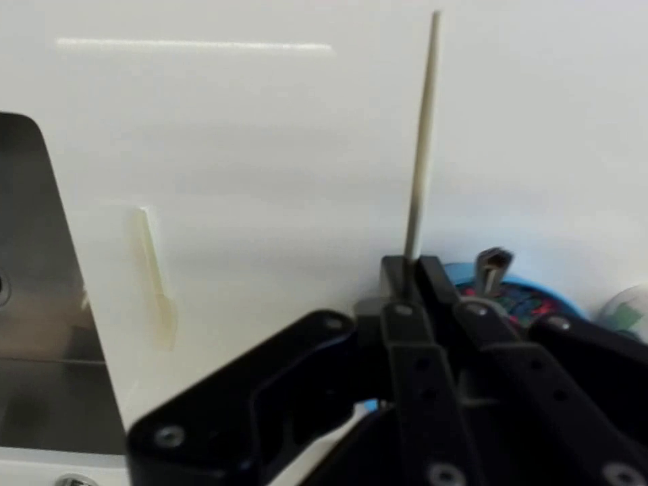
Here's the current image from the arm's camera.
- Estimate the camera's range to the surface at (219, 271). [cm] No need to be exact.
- 42 cm
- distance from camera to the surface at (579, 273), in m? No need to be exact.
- 0.40 m
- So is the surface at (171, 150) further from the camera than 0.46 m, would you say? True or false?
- false
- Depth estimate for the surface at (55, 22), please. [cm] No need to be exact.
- 33 cm
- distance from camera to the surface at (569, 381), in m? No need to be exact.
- 0.09 m
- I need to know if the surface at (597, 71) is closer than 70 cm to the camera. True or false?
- true
